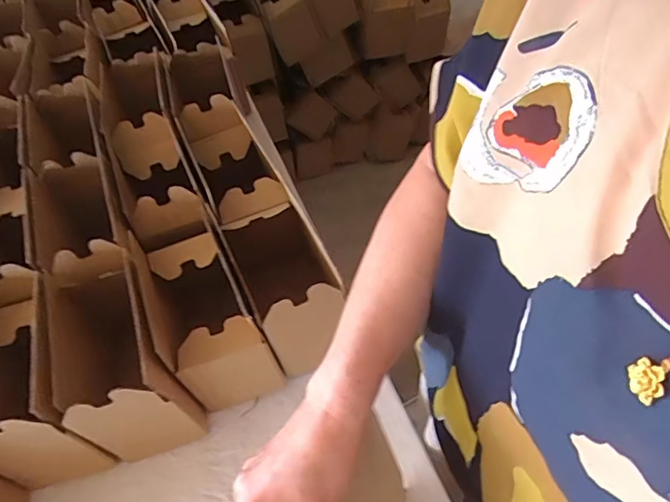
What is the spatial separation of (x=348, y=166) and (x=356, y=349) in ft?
4.869

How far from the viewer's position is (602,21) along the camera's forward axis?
0.203 meters

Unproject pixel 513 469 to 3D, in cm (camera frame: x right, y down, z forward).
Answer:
(11.9, 14.6, 34.3)

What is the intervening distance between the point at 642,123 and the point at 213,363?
507 mm

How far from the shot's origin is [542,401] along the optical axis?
0.906 feet

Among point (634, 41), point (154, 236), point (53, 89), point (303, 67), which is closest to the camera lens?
point (634, 41)

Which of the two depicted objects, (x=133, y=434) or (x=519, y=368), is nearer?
(x=519, y=368)

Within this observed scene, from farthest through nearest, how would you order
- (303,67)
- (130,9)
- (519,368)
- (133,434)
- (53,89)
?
(303,67) > (130,9) > (53,89) > (133,434) > (519,368)

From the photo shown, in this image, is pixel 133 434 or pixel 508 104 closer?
pixel 508 104

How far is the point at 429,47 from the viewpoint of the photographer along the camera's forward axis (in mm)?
1586

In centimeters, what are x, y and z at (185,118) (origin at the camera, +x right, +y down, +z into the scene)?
(-23.4, -20.7, 80.3)

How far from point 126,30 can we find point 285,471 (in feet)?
3.282

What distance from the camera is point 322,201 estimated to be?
1.739 metres

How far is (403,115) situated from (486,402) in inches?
58.64

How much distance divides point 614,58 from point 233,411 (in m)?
0.616

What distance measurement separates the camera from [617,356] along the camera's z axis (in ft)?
0.726

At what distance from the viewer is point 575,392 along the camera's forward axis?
242mm

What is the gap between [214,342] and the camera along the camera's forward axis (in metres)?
0.602

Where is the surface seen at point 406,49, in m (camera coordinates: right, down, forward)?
(0.218, -0.615, 1.559)

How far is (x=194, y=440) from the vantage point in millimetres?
658

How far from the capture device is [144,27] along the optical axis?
1.055m

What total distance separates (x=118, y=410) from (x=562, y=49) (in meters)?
0.520

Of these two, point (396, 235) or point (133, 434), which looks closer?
point (396, 235)
